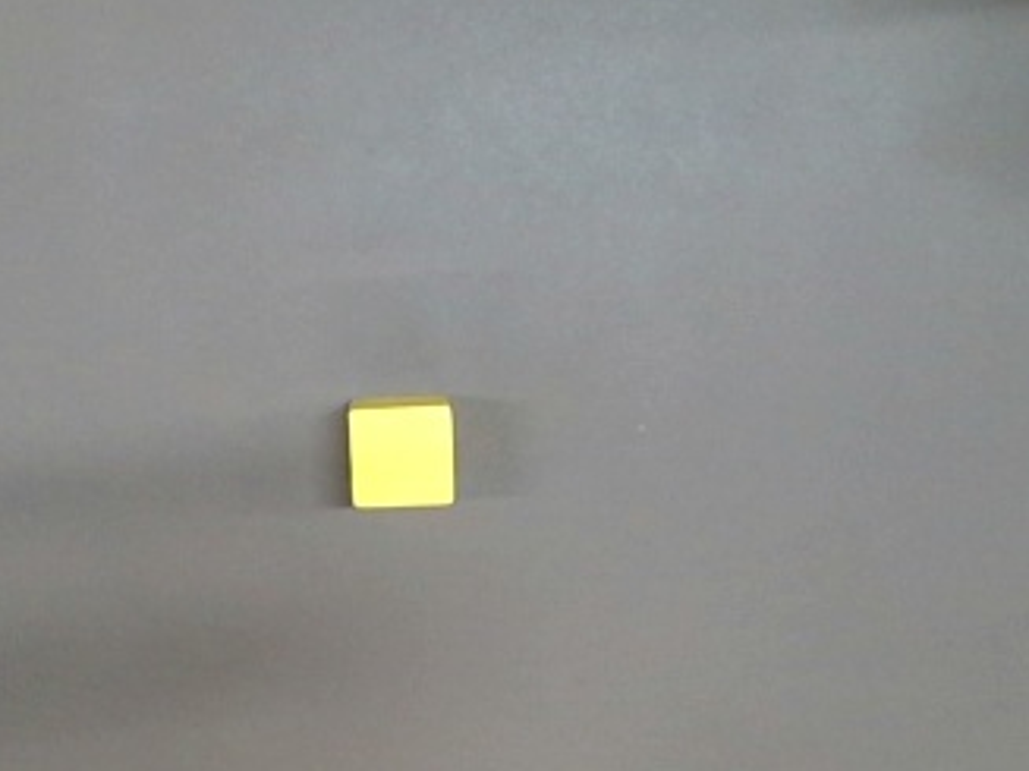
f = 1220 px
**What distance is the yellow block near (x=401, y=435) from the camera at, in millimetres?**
Roughly 605 millimetres from the viewpoint.

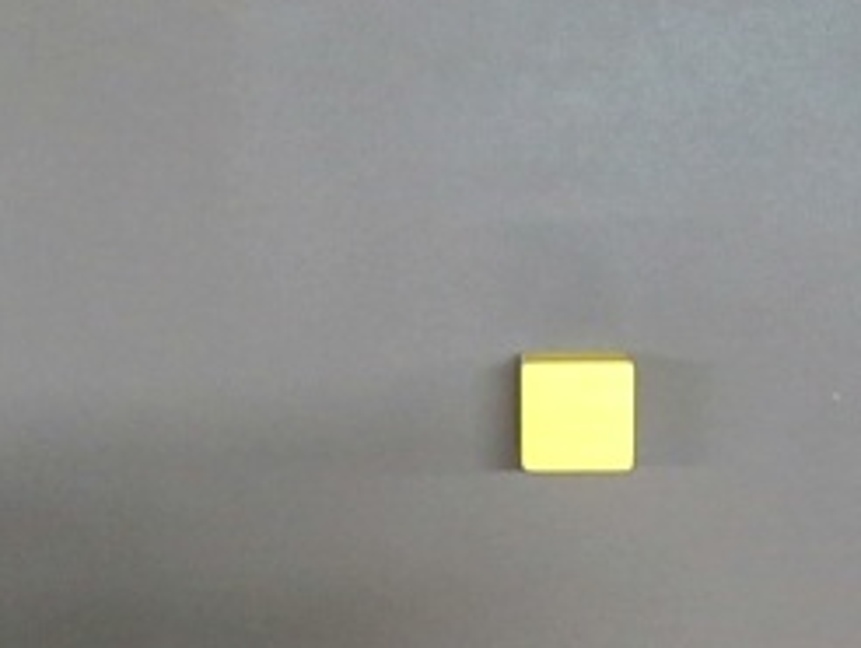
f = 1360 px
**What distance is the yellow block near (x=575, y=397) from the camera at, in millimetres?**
Roughly 616 millimetres from the viewpoint.

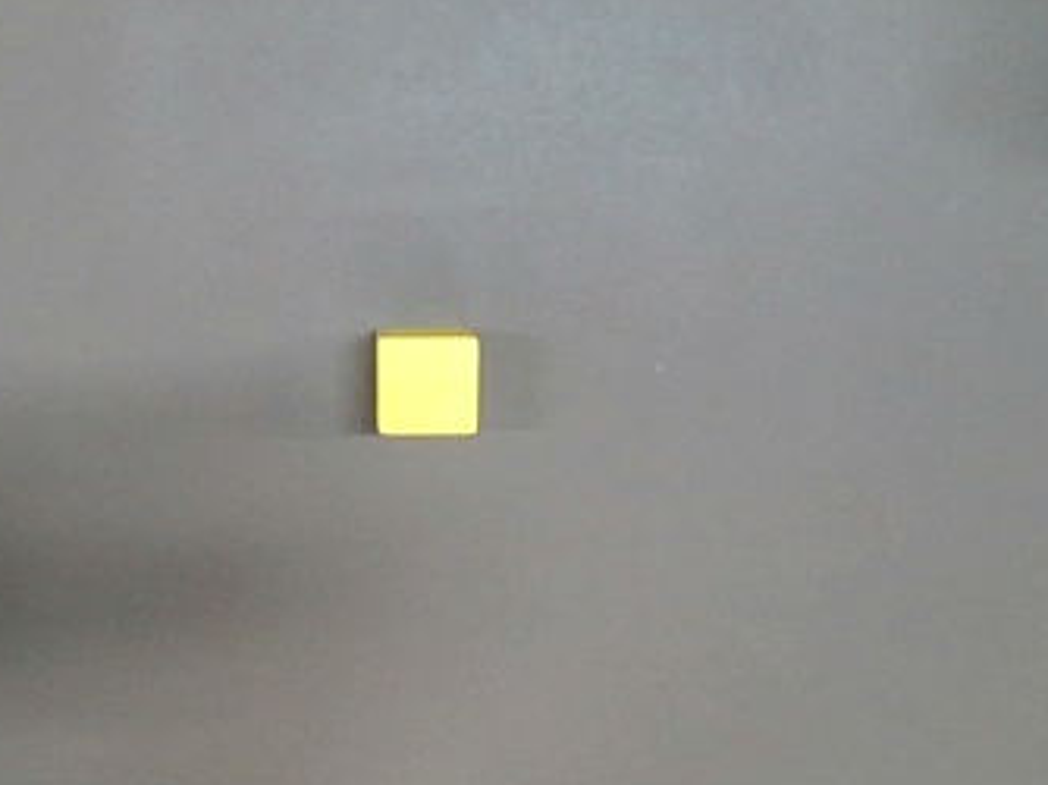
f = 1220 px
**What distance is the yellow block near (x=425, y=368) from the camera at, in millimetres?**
Roughly 616 millimetres from the viewpoint.

